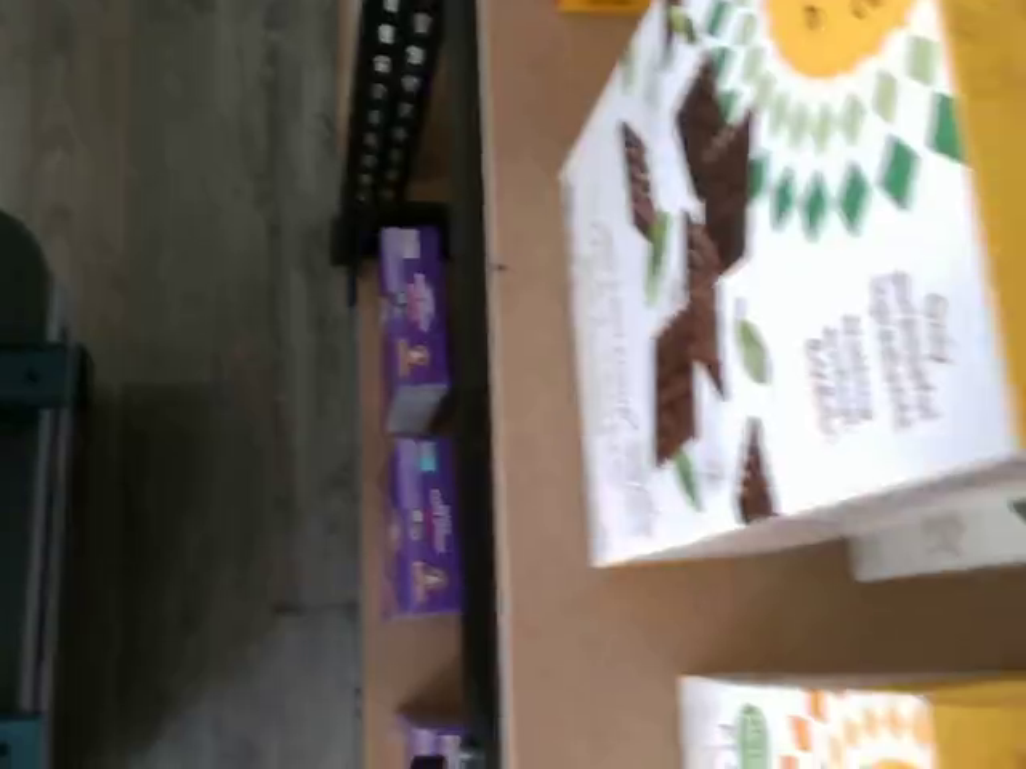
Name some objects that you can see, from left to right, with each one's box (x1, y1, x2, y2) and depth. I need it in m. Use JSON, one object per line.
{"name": "black metal shelf frame", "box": [332, 0, 502, 769], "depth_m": 0.686}
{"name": "purple box", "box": [380, 227, 450, 434], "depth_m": 0.788}
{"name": "purple box", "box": [386, 437, 462, 617], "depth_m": 0.747}
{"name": "white and yellow box", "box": [561, 0, 1026, 566], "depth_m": 0.183}
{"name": "white and yellow box", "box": [680, 678, 1026, 769], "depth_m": 0.276}

